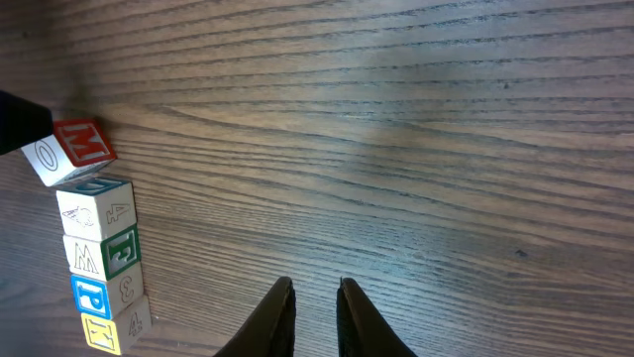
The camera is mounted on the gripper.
The side offset from the fingertips to the whitish block located at 113,335 works out to 0.140 m left.
The gripper, to aim squarely at the whitish block located at 113,335, must move in the image down.
Moving straight along its axis, the tool tip reaches the level of the whitish block located at 113,335 after 0.082 m.
